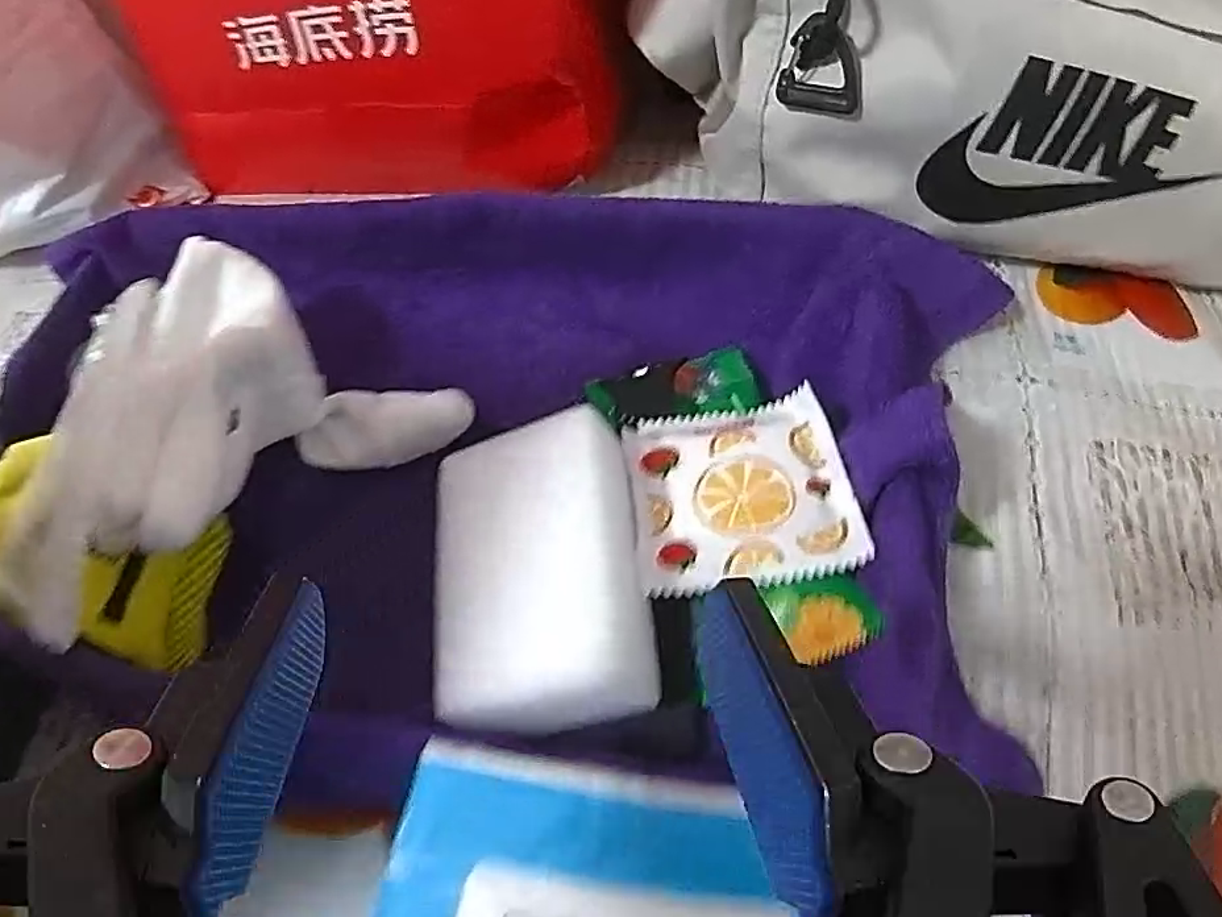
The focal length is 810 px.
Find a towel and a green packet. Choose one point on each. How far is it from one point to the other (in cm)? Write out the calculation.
Towel: at (512, 301), depth: about 31.4 cm
Green packet: at (710, 384), depth: about 26.9 cm
Offset across the image: about 7.4 cm
Depth offset = 31.4 - 26.9 = 4.5 cm
Total distance = sqrt(offset across the image^2 + depth offset^2) = sqrt(7.4^2 + 4.5^2) = 8.7 cm
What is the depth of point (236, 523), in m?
0.266
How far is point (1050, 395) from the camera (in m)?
0.255
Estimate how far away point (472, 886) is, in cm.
13.4
